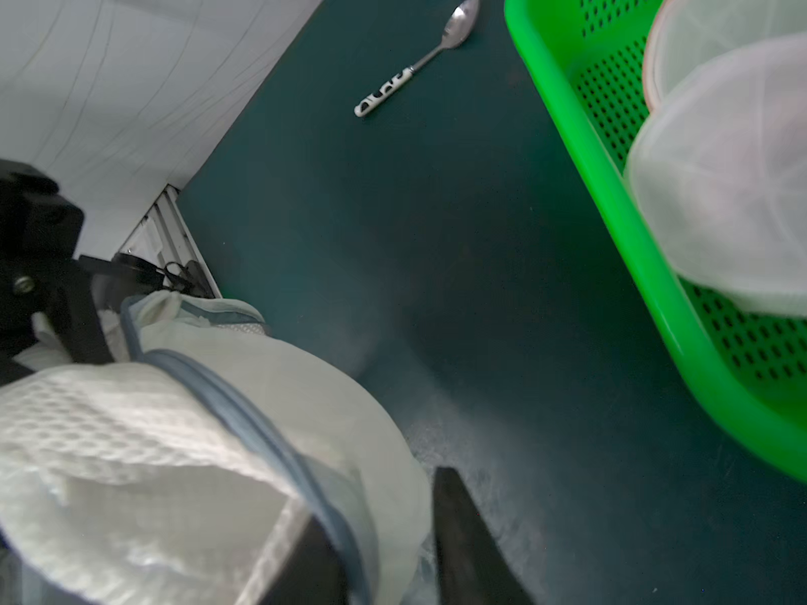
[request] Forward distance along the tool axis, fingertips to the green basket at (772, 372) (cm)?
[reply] Still 11.5 cm.
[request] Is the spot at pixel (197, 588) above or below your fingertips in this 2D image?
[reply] The spot at pixel (197, 588) appears below the fingertips in the 2D image.
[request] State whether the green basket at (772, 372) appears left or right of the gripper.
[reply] Right!
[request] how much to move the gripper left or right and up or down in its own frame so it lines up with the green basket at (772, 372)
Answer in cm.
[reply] Shift 24.7 cm to the right and 5.4 cm down.
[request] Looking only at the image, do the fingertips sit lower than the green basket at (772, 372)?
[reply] Yes.
